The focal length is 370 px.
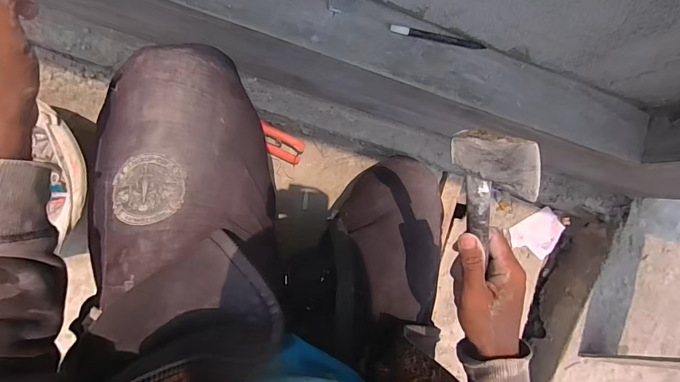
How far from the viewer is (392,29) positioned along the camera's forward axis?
474mm

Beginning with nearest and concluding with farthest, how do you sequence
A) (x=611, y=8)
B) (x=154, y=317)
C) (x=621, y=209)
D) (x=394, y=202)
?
(x=154, y=317), (x=611, y=8), (x=394, y=202), (x=621, y=209)

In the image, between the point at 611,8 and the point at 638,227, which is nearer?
the point at 611,8

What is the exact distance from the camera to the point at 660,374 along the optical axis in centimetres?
80.4

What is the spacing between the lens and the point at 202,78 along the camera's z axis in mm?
372

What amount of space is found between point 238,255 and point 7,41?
8.84 inches

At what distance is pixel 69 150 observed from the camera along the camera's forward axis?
502 mm

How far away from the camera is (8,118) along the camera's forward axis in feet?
0.844

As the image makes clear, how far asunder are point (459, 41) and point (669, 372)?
86.8 cm

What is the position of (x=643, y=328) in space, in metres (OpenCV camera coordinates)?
(0.639, 0.290, 0.790)

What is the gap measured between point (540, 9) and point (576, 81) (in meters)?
0.168

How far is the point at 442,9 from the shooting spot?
0.455m

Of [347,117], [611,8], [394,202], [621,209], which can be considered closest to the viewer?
[611,8]

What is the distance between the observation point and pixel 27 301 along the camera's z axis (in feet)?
0.923

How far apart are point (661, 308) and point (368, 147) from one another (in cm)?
71.4

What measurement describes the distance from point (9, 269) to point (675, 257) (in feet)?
3.515

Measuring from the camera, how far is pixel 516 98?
0.513 m

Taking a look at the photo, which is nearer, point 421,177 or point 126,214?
point 126,214

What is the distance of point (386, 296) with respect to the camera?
0.480 meters

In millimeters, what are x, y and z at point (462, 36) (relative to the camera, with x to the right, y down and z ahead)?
(159, -200, 486)

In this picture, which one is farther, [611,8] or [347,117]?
[347,117]

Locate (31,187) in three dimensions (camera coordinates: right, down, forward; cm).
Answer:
(-23.1, -0.3, 28.1)
